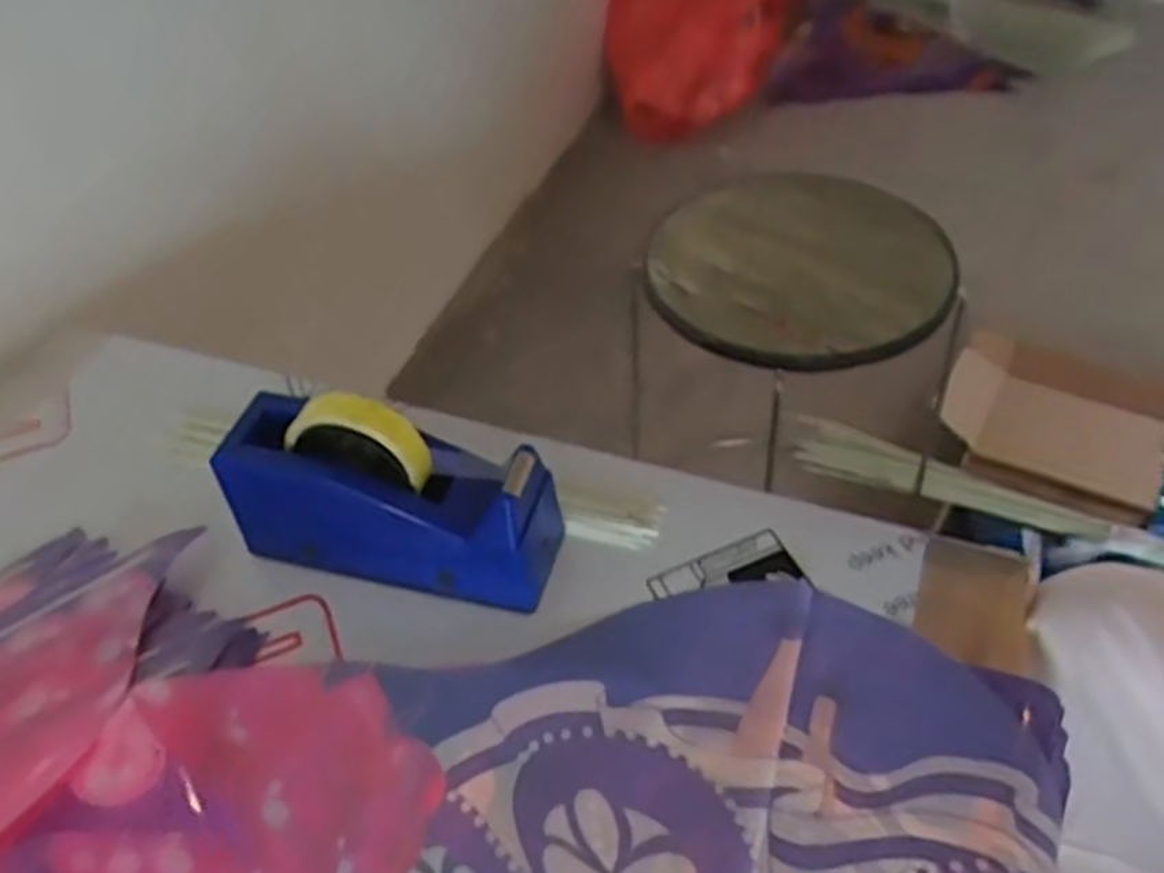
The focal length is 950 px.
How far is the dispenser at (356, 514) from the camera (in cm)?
58.7
